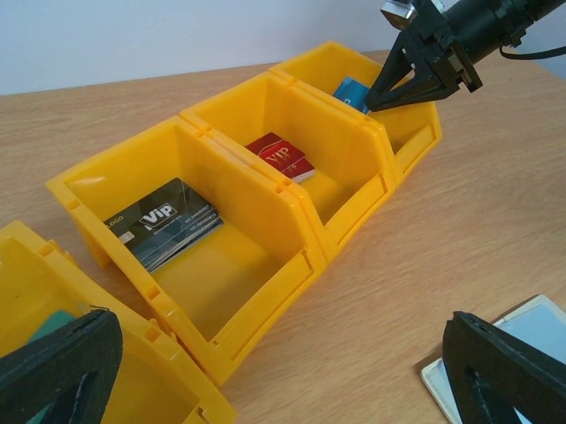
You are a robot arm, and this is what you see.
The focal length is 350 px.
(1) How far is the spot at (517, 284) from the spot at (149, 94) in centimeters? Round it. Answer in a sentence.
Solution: It's about 47 cm.
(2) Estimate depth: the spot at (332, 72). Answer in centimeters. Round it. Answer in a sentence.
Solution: I'd estimate 44 cm.
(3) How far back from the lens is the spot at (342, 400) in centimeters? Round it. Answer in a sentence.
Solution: The spot at (342, 400) sits about 24 cm away.
